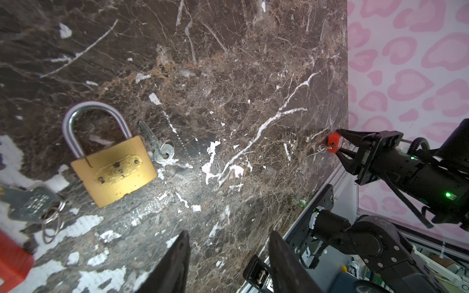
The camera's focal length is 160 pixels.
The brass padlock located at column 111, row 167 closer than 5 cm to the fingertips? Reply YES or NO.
NO

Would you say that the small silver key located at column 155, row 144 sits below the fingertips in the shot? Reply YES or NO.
NO

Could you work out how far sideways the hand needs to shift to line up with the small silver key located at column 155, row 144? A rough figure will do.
7 cm to the left

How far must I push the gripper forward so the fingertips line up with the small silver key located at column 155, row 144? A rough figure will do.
about 8 cm

